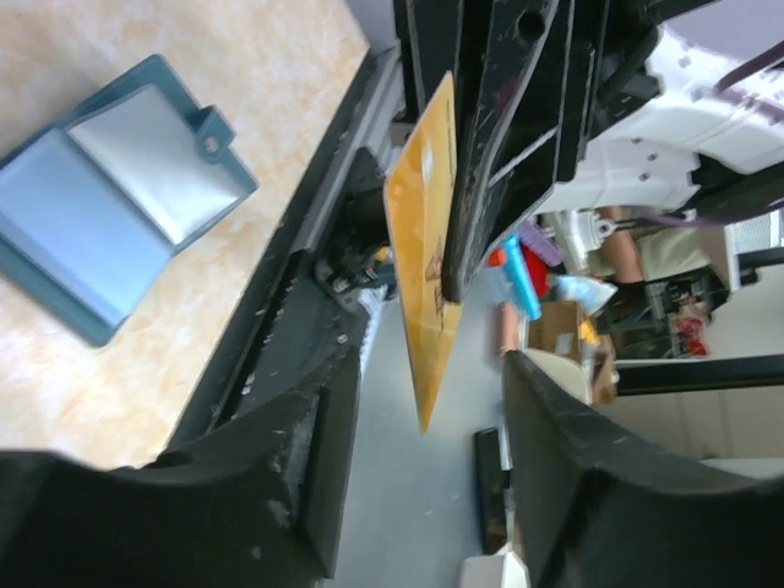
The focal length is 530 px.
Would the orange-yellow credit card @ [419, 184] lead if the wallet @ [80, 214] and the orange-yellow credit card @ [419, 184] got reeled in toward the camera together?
yes
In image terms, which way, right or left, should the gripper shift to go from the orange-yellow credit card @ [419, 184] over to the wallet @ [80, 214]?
left
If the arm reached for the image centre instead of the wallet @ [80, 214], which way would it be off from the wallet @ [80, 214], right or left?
right
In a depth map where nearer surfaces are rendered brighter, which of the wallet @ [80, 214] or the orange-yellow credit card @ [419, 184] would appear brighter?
the orange-yellow credit card
